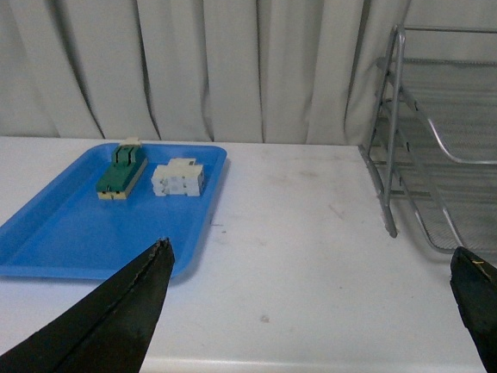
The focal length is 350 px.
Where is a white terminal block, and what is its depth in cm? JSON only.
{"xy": [181, 177], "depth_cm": 55.2}
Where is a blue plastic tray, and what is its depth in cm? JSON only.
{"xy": [67, 234], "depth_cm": 48.9}
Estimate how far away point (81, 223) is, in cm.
51.0
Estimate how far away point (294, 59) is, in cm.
63.7
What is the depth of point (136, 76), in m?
0.663
